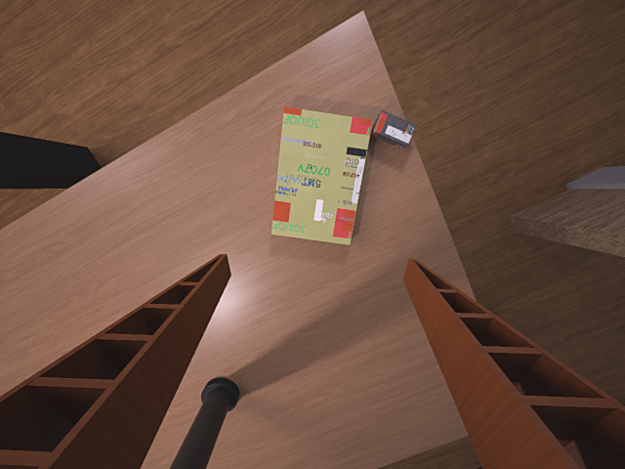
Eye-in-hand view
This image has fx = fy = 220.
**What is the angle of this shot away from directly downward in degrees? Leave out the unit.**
12

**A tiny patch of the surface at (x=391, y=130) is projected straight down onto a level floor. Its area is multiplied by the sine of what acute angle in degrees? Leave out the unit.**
90

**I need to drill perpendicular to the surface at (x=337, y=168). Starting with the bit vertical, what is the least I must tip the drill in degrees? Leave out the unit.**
0

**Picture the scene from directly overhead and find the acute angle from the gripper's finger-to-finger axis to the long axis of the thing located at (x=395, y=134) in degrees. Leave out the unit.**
21

